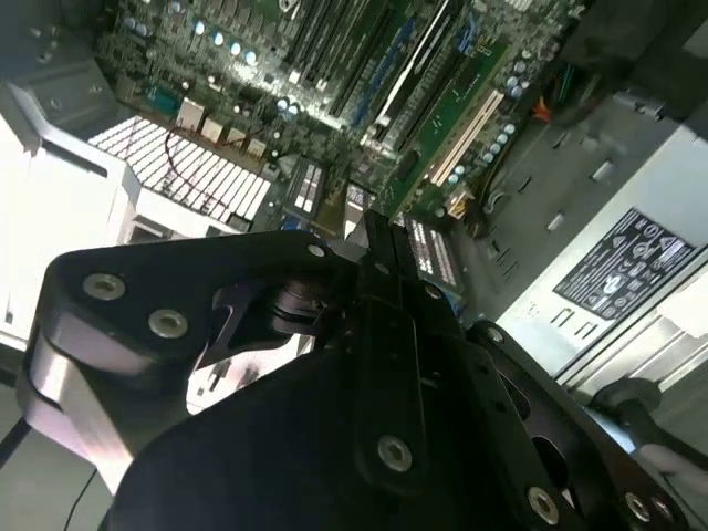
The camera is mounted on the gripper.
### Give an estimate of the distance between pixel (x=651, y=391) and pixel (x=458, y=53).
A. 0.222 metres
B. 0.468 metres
B

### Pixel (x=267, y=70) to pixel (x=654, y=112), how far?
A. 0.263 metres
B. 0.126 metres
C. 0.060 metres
A

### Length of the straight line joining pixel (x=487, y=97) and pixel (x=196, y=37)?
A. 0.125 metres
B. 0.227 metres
B

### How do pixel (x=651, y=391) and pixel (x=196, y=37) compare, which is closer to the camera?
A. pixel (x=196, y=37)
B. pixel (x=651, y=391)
A

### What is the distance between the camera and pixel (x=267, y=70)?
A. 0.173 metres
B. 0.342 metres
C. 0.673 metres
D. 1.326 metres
B

